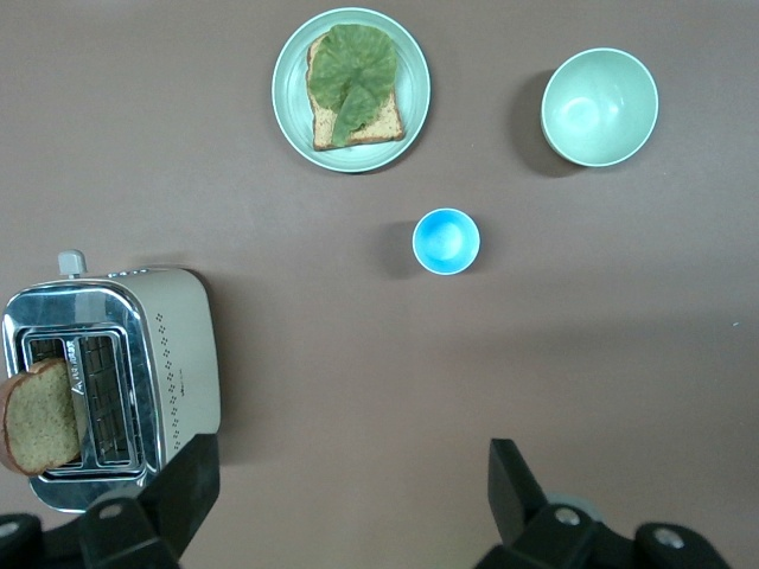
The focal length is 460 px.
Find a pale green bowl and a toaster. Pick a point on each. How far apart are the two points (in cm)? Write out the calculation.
Pale green bowl: pixel (599, 112), depth ≈ 57.7 cm
Toaster: pixel (131, 331), depth ≈ 46.3 cm
Gap in the image plane ≈ 59.2 cm
Depth gap = 57.7 - 46.3 = 11.4 cm
Distance = √(gap in the image plane² + depth gap²) = √(59.2² + 11.4²) = 60.3 cm
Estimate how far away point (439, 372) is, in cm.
63.8
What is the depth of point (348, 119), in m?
0.562
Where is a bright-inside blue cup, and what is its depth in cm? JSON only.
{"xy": [446, 236], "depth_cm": 61.0}
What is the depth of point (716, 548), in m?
0.654
